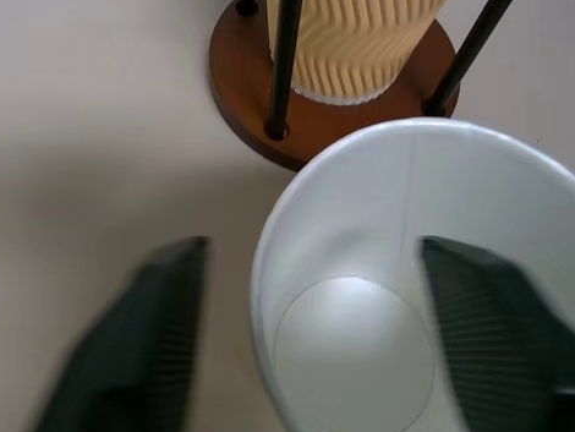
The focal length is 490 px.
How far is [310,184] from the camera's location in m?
0.101

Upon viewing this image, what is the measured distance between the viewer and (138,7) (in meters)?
0.216

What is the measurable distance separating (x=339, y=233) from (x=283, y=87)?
0.185 ft

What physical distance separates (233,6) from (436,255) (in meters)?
0.153

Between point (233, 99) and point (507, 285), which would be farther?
point (233, 99)

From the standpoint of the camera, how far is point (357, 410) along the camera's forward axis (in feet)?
0.512

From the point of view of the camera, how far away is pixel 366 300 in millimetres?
169

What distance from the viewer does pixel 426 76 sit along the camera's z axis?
0.674 ft

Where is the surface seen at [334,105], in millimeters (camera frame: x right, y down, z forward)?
(19, -44, 196)

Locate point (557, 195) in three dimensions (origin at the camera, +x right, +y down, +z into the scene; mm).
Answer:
(55, -4, 100)

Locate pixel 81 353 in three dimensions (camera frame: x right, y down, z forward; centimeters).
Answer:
(-3.2, 2.1, 7.3)

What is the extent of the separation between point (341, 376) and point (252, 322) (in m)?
0.093

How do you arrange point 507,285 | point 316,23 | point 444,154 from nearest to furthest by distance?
point 507,285
point 444,154
point 316,23

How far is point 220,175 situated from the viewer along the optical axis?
0.189 m

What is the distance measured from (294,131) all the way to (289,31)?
0.053 meters

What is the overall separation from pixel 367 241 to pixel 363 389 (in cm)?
5.2

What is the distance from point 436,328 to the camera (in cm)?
10.7

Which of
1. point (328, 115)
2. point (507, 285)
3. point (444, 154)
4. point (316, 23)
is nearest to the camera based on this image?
point (507, 285)

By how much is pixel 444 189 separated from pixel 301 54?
8.3 cm

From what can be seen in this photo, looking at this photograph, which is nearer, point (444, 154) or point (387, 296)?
point (444, 154)

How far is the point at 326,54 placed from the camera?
16.8 cm

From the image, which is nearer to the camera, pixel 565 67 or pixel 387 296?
pixel 387 296

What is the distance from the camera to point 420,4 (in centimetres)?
14.4
